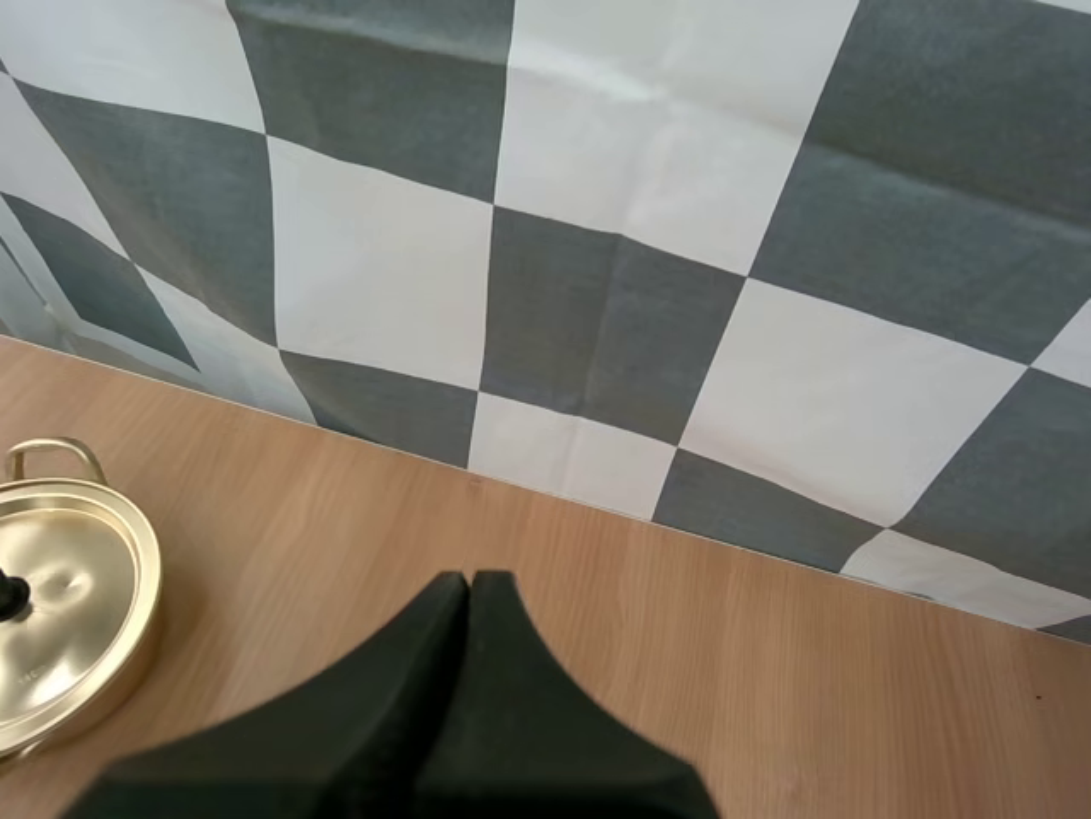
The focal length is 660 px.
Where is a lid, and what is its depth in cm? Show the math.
Position in the image: (77, 545)
Opposite edges: (80, 444), (80, 710)
Apparent span = 710 - 444 = 266 px
Actual span ≈ 16.8 cm
Depth = focal length * actual span / apparent span = 660 * 16.8 / 266 = 41.7 cm
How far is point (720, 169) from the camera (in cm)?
34.5
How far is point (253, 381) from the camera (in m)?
0.589
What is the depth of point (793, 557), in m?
0.535
